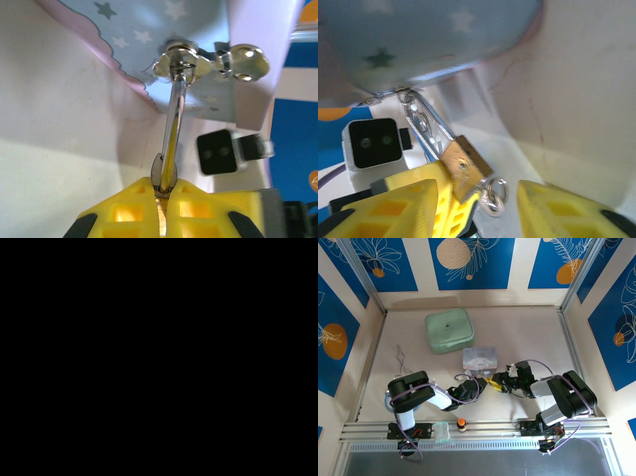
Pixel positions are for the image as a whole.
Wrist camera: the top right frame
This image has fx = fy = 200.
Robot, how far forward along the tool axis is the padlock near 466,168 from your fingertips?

Around 0.3 inches.

